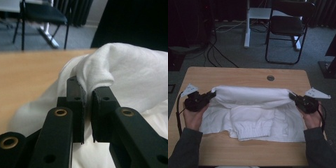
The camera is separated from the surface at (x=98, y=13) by 271 cm.
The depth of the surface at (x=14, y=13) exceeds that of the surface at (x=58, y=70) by 152 cm.
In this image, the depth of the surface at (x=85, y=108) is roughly 9 cm.
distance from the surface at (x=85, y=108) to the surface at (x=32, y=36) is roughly 197 cm
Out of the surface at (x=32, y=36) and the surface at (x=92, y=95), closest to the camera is the surface at (x=92, y=95).
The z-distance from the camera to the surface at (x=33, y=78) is 38 cm.
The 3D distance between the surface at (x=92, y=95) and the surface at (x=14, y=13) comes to 230 cm.
